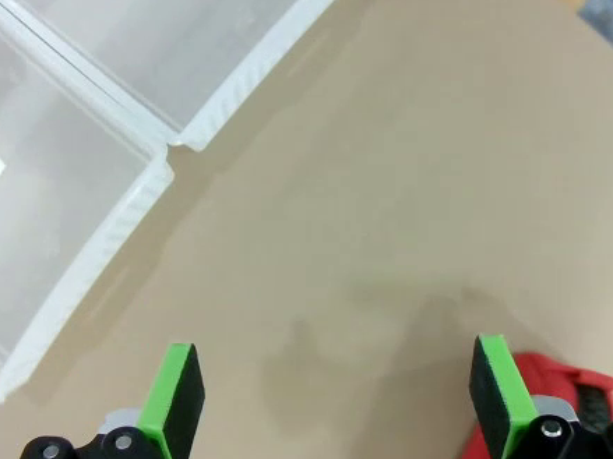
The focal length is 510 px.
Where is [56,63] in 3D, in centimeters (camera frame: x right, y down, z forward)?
(-15.8, -10.2, 28.0)

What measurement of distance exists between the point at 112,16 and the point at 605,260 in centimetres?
41.9

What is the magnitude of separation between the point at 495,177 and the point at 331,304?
0.146 metres

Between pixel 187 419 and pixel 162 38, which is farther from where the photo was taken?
pixel 162 38

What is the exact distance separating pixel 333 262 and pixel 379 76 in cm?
13.5

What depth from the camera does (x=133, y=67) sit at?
13.40 inches

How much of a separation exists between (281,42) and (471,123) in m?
0.146

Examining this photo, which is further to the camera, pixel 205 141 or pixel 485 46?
pixel 485 46

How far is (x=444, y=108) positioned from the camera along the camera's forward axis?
34.5cm

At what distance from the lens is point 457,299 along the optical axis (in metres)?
0.336

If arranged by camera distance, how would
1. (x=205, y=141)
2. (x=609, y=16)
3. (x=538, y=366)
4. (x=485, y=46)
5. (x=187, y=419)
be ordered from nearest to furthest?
(x=187, y=419) → (x=538, y=366) → (x=205, y=141) → (x=485, y=46) → (x=609, y=16)

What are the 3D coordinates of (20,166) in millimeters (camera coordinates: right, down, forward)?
(-213, -44, 334)

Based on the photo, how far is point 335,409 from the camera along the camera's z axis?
0.330 m

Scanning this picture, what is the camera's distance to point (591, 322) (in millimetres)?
337

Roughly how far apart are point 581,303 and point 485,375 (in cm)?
26.8

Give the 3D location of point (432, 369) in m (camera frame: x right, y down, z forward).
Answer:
(0.085, 0.096, 0.333)

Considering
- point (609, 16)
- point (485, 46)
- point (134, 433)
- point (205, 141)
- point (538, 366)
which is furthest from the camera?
point (609, 16)

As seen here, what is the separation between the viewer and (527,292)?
33.7 cm

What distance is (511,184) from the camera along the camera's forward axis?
342 millimetres

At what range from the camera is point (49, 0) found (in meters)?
0.343

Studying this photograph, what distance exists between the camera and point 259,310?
333mm

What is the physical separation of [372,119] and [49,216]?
0.785 feet

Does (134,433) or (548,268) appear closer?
(134,433)
